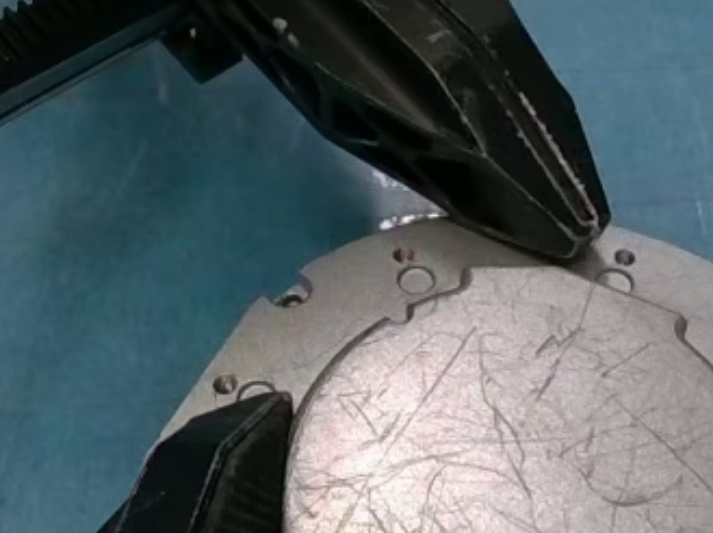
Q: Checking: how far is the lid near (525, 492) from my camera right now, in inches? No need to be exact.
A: 3in.
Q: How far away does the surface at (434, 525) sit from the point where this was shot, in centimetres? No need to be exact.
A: 8cm.
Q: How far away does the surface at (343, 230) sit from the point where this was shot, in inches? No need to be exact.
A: 7in.
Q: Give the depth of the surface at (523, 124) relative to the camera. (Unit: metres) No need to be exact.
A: 0.11m.
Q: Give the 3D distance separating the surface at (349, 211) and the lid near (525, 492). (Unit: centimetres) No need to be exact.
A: 11cm.
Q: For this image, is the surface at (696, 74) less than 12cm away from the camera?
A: No.
